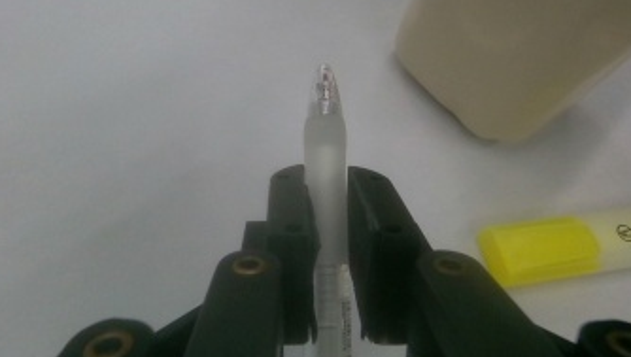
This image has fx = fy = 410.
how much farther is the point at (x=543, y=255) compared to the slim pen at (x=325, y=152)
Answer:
Estimated 6.9 cm.
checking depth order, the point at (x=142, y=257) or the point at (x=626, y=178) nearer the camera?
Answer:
the point at (x=142, y=257)
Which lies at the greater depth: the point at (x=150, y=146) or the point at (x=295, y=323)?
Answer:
The farther one is the point at (x=150, y=146).
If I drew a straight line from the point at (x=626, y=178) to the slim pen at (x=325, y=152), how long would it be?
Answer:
~18.7 cm
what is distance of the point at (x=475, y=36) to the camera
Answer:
16.4 cm from the camera.
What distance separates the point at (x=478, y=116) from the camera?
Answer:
Looks like 18.5 cm.
